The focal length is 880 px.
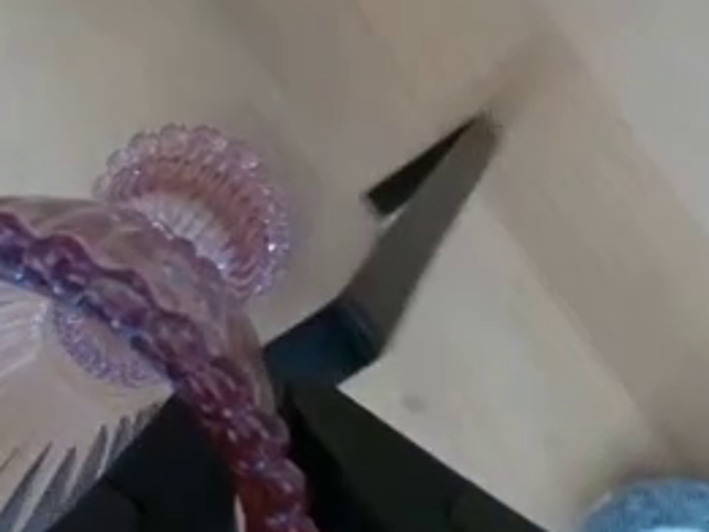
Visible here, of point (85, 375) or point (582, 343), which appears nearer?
point (85, 375)

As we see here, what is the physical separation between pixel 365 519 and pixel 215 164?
0.279 feet

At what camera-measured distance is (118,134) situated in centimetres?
16.5

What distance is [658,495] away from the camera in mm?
304

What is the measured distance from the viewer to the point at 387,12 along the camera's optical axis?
29.2 centimetres

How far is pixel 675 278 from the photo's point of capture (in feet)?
0.986

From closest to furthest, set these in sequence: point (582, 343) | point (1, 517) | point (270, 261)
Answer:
1. point (1, 517)
2. point (270, 261)
3. point (582, 343)

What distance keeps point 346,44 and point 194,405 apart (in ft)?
0.761

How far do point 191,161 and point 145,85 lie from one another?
26mm

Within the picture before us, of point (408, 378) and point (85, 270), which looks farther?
point (408, 378)

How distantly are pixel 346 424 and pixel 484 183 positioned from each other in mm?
222

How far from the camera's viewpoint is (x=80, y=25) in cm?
15.9

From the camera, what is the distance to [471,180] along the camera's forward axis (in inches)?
9.05

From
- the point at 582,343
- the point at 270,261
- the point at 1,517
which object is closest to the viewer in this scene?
the point at 1,517

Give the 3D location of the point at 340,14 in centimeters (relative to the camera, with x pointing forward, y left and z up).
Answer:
(29.5, 0.5, 8.3)

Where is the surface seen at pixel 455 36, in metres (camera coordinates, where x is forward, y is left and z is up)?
(0.290, -0.030, 0.073)

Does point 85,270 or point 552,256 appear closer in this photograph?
point 85,270

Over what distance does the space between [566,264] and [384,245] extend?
16.2cm

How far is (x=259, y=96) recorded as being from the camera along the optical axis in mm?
157

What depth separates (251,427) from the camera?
81 mm

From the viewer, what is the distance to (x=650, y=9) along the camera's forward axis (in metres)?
0.277

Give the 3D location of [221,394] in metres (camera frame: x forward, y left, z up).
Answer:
(0.082, 0.013, -0.012)

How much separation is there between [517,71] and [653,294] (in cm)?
8.3
